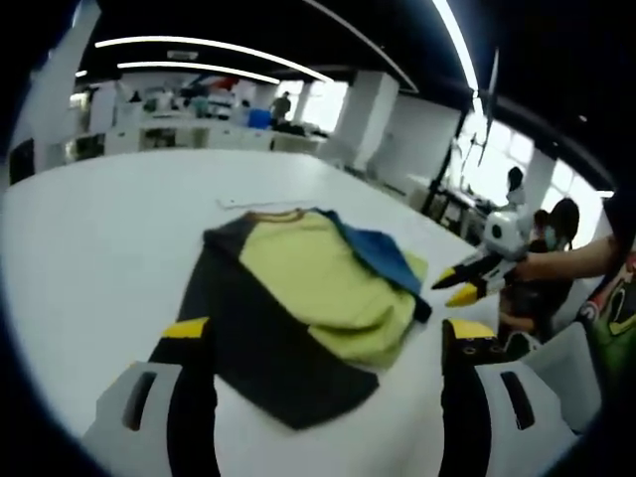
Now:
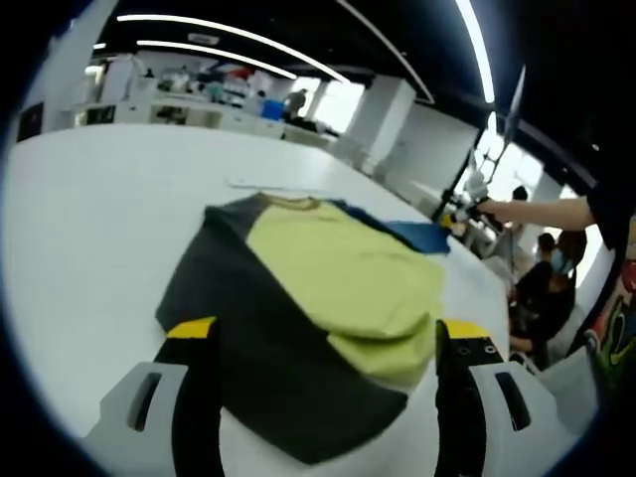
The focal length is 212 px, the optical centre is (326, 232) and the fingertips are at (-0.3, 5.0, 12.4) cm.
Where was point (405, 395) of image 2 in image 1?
[375, 375]
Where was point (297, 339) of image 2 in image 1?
[283, 332]
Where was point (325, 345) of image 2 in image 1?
[306, 336]
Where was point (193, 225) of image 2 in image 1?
[193, 250]
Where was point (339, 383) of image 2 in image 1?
[319, 366]
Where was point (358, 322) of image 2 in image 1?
[334, 316]
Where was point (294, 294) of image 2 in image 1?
[280, 297]
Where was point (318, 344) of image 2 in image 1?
[300, 335]
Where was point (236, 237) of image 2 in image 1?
[230, 255]
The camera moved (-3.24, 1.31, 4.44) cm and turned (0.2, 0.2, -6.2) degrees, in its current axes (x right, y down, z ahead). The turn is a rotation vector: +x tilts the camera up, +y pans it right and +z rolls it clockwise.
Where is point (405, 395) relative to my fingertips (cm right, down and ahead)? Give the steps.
In image 1: (375, 375)
Lens distortion: too large to triangulate
Estimated depth ~ 12.4 cm
Right of the camera ~ 6.4 cm
Down from the camera ~ 13.1 cm
From the fingertips = (right, down, depth) - fingertips = (6.4, 13.1, 12.4) - (-0.3, 5.0, 12.4) = (6.7, 8.1, 0.0) cm
Between the fingers? no
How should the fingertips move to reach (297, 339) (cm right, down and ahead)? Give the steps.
In image 1: (283, 332)
Lens distortion: too large to triangulate
Estimated depth ~ 14.9 cm
Right of the camera ~ -2.2 cm
Down from the camera ~ 8.3 cm
From the fingertips = (right, down, depth) - fingertips = (-2.2, 8.3, 14.9) - (-0.3, 5.0, 12.4) = (-1.9, 3.3, 2.5) cm
Between the fingers? no
